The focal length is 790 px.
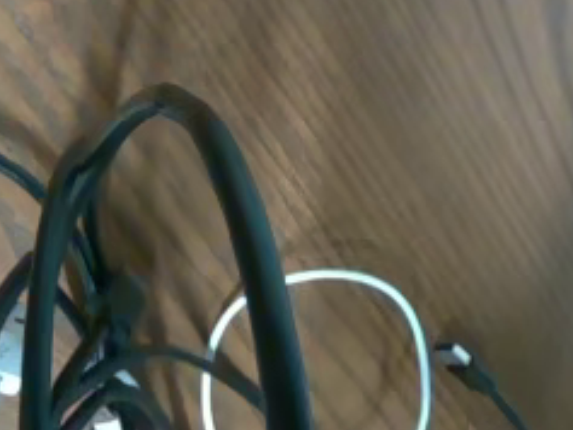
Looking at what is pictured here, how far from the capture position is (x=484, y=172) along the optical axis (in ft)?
1.09

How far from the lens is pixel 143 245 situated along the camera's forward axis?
10.26 inches

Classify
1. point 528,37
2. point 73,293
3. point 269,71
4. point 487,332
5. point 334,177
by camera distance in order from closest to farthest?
point 73,293
point 269,71
point 334,177
point 528,37
point 487,332

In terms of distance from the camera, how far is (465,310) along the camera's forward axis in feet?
1.12

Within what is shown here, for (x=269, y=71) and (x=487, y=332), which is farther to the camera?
(x=487, y=332)

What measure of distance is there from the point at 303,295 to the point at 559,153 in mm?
141

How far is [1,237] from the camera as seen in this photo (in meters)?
0.24

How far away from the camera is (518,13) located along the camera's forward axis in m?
0.32

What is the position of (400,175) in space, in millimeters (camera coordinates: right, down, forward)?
(45, -15, 309)

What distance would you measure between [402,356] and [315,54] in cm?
13.1

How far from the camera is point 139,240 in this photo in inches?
10.21

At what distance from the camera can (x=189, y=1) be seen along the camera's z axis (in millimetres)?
253

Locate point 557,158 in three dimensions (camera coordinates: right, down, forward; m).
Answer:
(0.121, -0.025, 0.351)

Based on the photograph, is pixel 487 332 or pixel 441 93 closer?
pixel 441 93

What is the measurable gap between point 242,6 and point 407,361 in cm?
16.1

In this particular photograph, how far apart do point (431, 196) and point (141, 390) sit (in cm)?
13.8

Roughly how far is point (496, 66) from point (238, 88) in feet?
0.39

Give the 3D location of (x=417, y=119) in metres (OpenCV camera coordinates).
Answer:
(0.051, -0.037, 0.308)

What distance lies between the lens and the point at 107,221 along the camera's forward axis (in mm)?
253

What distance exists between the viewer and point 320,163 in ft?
0.95

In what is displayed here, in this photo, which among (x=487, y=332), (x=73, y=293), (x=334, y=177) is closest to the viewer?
(x=73, y=293)

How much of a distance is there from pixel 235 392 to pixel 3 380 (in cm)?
8.5

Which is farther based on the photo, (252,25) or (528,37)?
(528,37)
